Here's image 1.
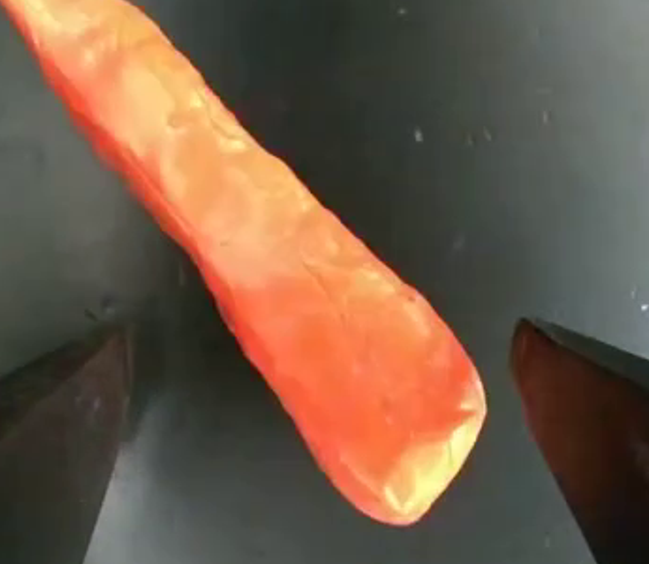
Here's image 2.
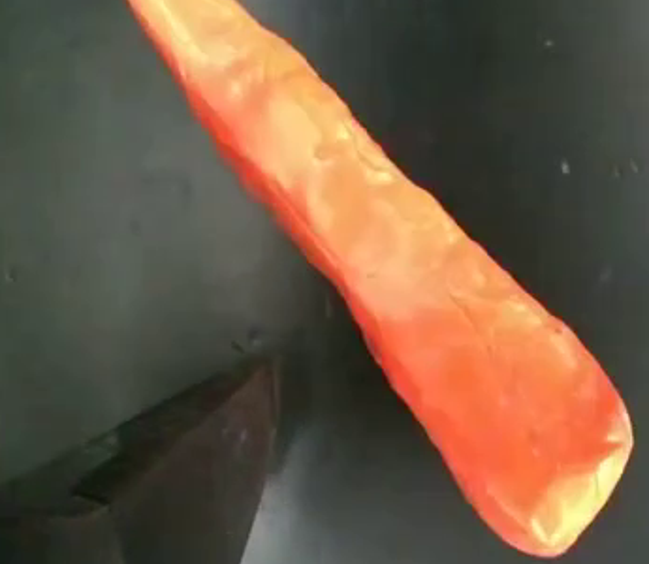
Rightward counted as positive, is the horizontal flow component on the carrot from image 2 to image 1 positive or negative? negative
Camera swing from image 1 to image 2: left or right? left
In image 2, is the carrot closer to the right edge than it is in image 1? yes
